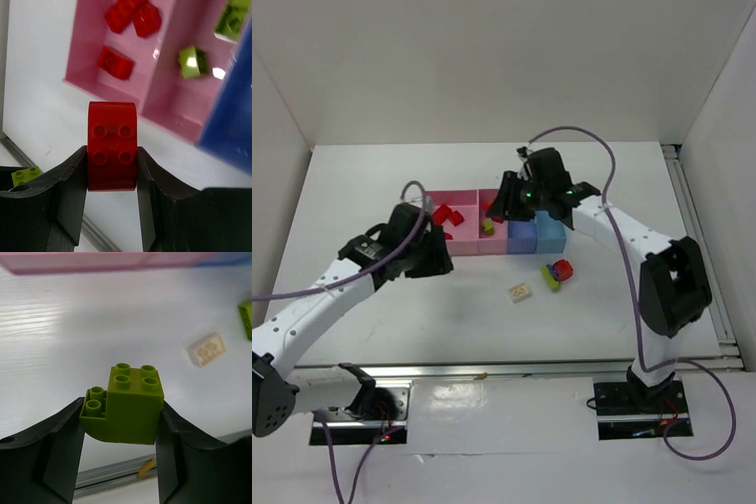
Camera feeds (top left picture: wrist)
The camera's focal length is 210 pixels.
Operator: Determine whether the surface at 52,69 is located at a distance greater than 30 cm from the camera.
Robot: Yes.
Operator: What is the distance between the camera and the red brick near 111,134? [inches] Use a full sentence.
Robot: From the lens, the red brick near 111,134 is about 5.2 in away.
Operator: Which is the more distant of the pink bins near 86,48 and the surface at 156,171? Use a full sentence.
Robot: Out of the pink bins near 86,48 and the surface at 156,171, the one further from the camera is the pink bins near 86,48.
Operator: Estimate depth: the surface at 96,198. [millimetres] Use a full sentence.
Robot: Seen from the camera, the surface at 96,198 lies at a depth of 420 mm.
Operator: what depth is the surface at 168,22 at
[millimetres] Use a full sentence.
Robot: From the lens, the surface at 168,22 is about 208 mm away.
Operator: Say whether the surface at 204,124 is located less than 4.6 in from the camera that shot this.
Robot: No.
